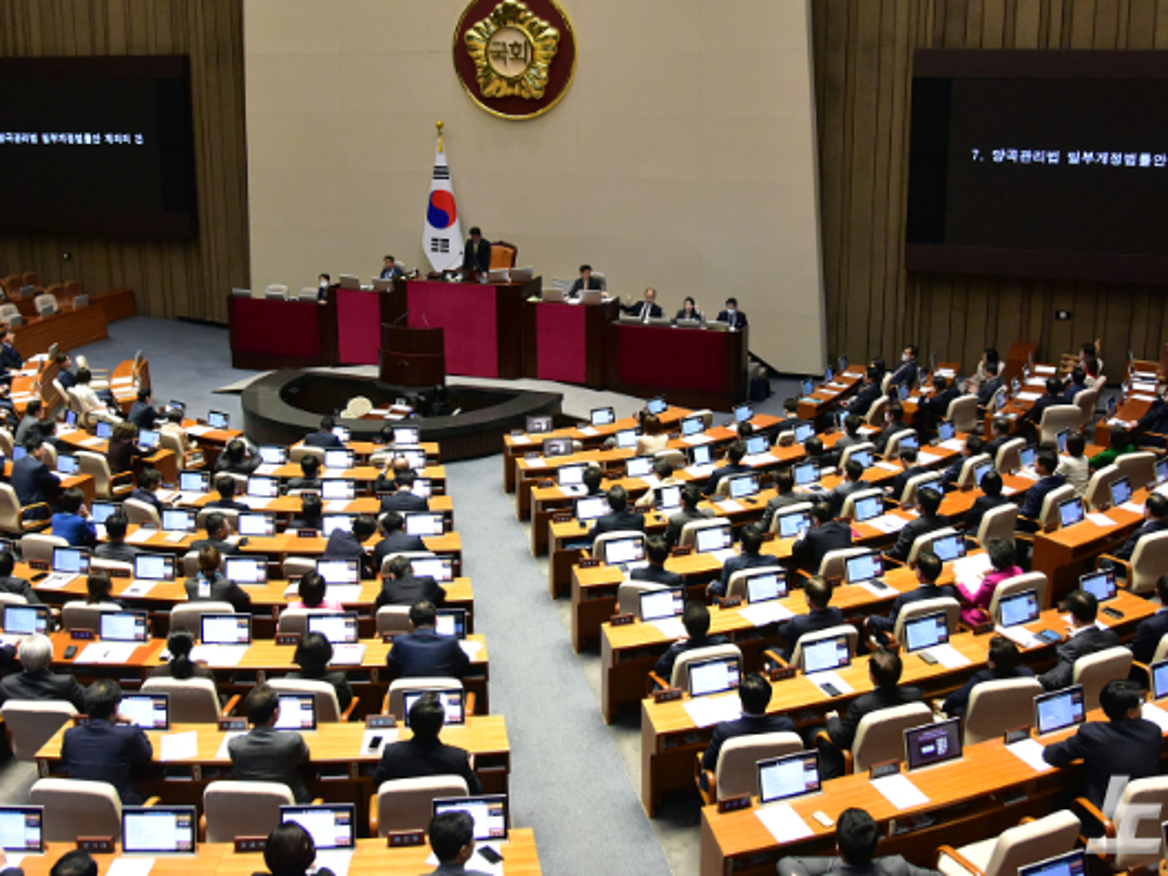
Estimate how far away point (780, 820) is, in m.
5.156
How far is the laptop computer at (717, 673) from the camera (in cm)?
641.0
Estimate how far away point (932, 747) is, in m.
5.613
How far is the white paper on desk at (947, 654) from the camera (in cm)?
685.9
